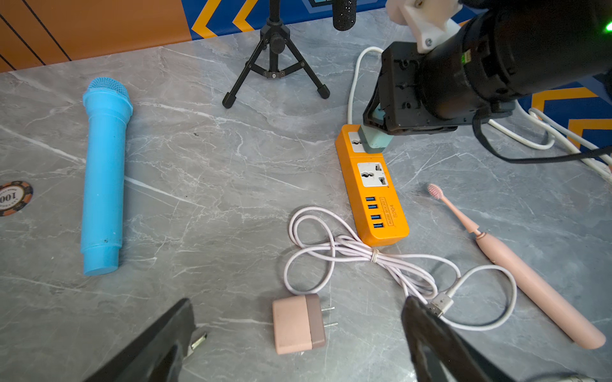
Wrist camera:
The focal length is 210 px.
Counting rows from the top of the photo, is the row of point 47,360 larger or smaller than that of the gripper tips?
larger
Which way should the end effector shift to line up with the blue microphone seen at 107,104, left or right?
left
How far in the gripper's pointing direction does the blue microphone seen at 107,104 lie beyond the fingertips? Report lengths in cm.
21.4 cm
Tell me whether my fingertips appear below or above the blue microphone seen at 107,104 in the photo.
below
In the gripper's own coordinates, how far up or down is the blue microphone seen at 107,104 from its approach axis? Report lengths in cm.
5.4 cm up
